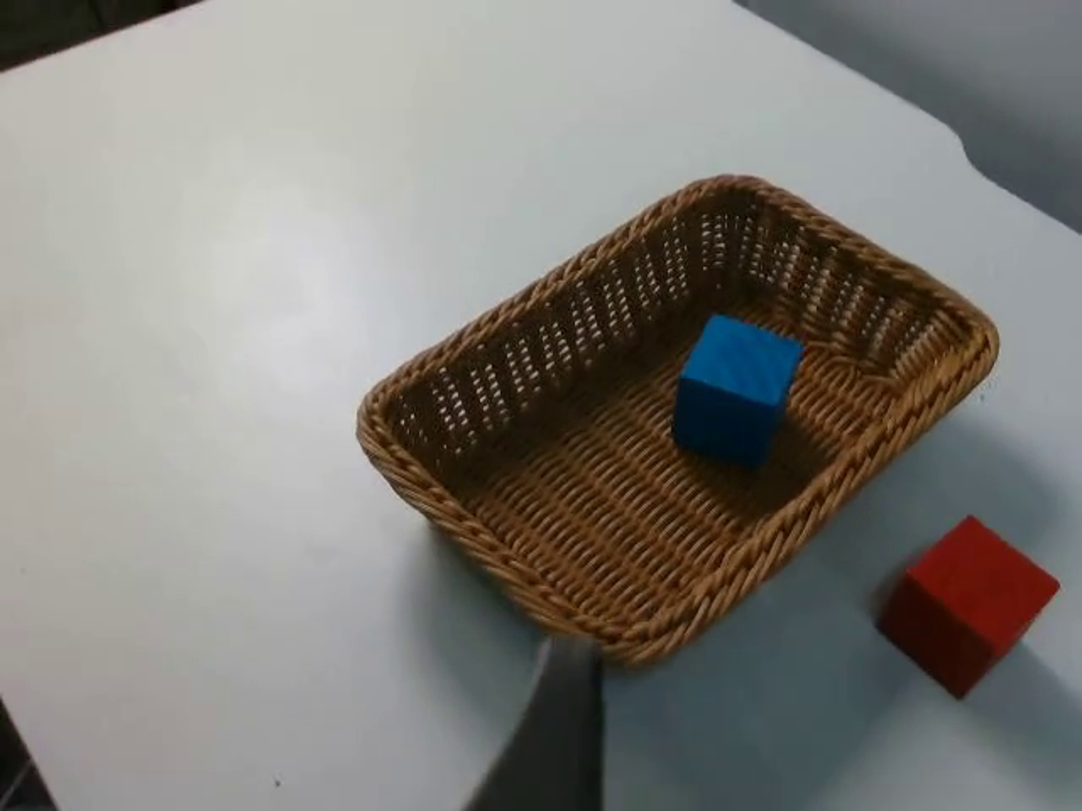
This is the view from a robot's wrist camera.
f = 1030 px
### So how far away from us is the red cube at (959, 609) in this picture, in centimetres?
44.4cm

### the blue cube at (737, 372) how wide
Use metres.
0.052m

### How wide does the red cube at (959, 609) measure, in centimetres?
6.7cm

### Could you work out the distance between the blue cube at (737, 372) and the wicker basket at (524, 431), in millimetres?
118mm

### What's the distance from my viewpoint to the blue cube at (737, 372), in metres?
0.510m

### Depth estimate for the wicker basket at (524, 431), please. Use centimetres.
55.3cm

